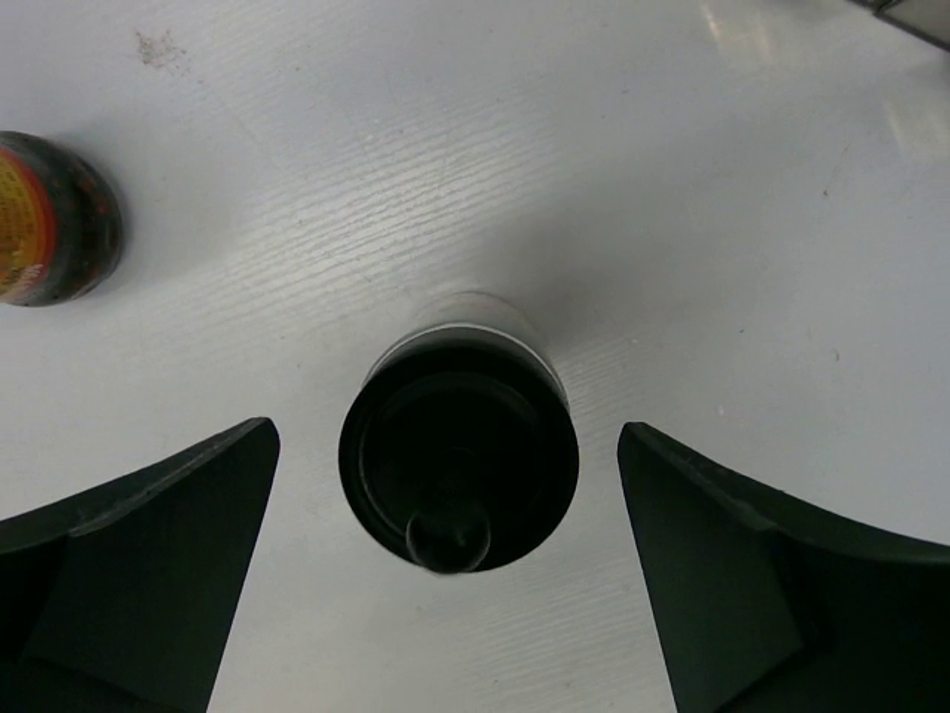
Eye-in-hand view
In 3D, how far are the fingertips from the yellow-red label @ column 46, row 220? 16 cm
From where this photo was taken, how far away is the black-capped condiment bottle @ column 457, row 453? 14 cm
